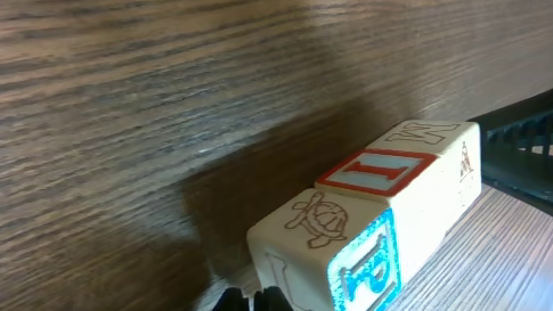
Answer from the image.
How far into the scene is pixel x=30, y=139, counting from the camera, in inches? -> 2.7 inches
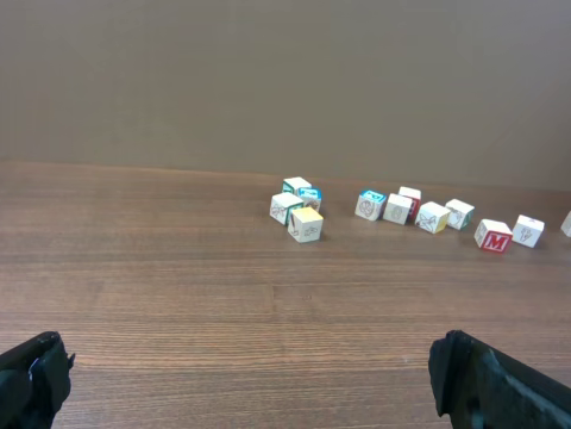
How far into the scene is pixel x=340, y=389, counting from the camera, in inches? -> 11.8 inches
